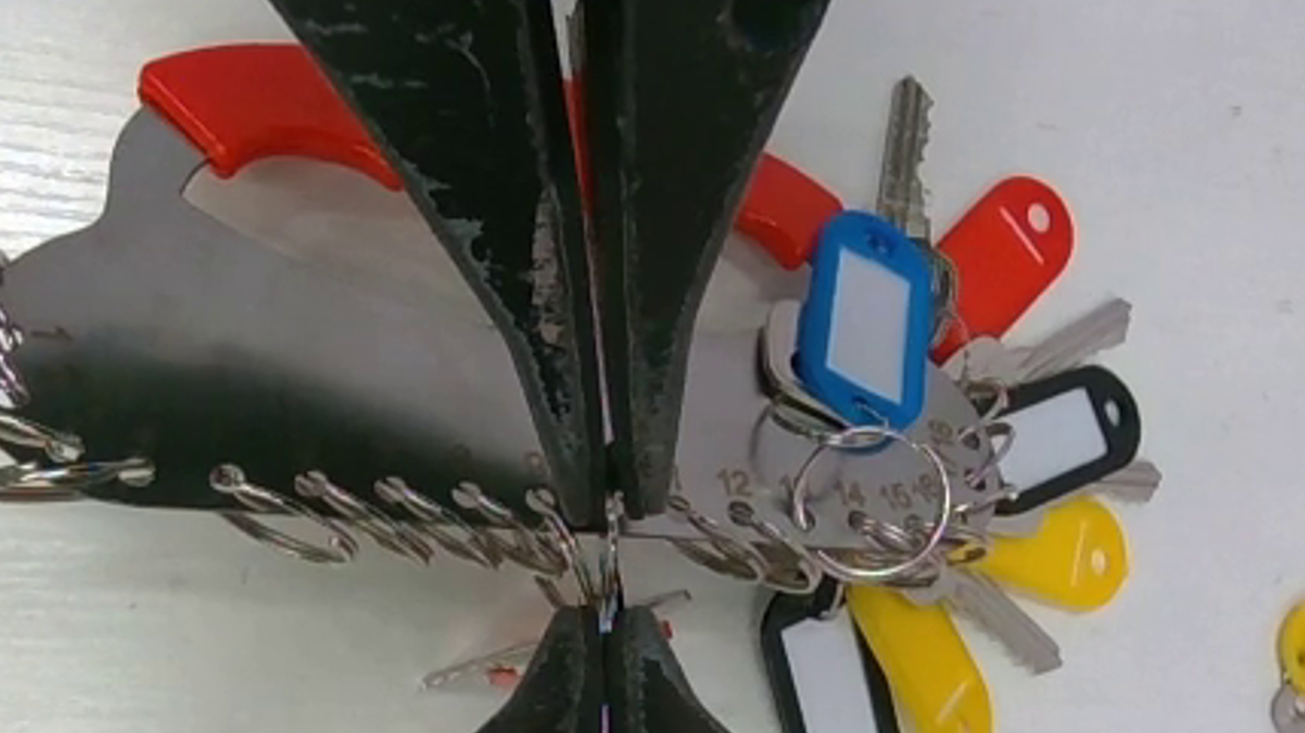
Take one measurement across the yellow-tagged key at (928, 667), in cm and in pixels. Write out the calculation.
True span: about 1.6 cm
Opposite edges: (893, 687), (965, 647)
Span in pixels = sqrt((965 - 893)^2 + (687 - 647)^2) = 82 px
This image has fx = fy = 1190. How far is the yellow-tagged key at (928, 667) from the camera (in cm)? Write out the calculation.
Depth = focal length * true span / span in pixels = 1190 * 1.6 / 82 = 23.2 cm
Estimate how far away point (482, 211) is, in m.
0.102
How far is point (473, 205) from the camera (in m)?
0.101
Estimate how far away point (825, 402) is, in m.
0.177
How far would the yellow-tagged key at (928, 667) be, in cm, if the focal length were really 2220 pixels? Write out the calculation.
Depth = focal length * true span / span in pixels = 2220 * 1.6 / 82 = 43.3 cm
